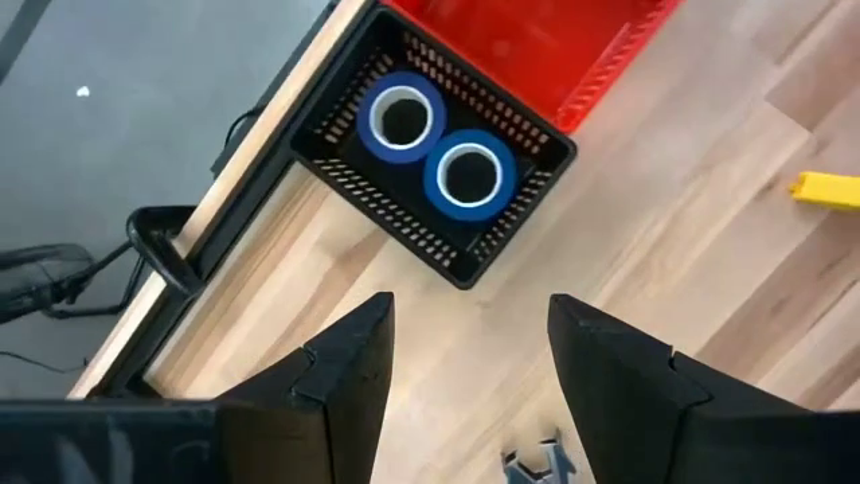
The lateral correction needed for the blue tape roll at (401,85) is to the left.
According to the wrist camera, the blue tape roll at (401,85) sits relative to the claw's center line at 6 centimeters up.
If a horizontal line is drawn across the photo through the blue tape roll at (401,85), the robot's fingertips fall below it.
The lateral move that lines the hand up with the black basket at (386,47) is 4 centimeters left.
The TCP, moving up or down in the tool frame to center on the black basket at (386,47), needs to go 8 centimeters up.
